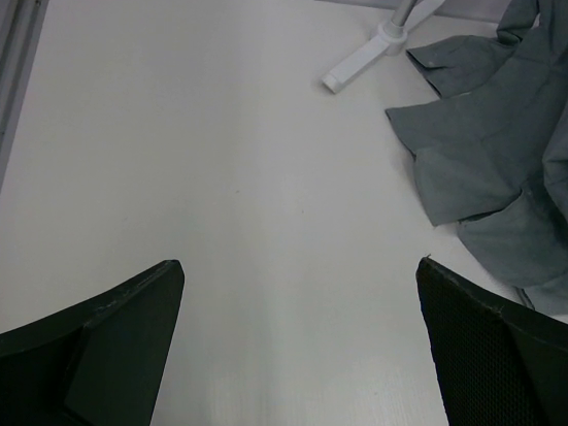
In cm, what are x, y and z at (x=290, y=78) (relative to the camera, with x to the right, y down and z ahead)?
(1.0, -20.7, 62.2)

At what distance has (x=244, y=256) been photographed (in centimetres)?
47.6

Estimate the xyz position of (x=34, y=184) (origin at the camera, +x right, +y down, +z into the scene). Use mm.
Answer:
(-290, -34, 471)

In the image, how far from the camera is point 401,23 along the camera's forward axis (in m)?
0.658

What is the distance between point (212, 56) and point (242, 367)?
1.476ft

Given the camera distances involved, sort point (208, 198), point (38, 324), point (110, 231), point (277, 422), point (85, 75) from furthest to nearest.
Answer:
1. point (85, 75)
2. point (208, 198)
3. point (110, 231)
4. point (277, 422)
5. point (38, 324)

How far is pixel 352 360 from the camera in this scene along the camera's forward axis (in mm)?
442

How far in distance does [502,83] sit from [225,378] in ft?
2.030

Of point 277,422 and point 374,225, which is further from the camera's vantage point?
point 374,225

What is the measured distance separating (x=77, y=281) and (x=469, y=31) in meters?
0.796

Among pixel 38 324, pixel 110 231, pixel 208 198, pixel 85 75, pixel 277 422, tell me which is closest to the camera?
pixel 38 324

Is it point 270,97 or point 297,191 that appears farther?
point 270,97

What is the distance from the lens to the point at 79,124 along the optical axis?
51.9 cm

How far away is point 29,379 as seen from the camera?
6.8 cm

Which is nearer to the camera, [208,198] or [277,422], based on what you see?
[277,422]

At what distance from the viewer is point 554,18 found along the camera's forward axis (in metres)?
0.581

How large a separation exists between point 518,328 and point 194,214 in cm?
43.7

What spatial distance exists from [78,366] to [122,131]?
0.493 metres

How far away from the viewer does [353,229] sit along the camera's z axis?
51.9cm

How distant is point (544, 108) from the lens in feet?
1.954

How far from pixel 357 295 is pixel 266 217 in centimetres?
14.6

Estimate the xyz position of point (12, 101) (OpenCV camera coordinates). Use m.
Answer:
(-0.355, -0.146, 0.530)

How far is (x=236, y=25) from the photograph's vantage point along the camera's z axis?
657mm
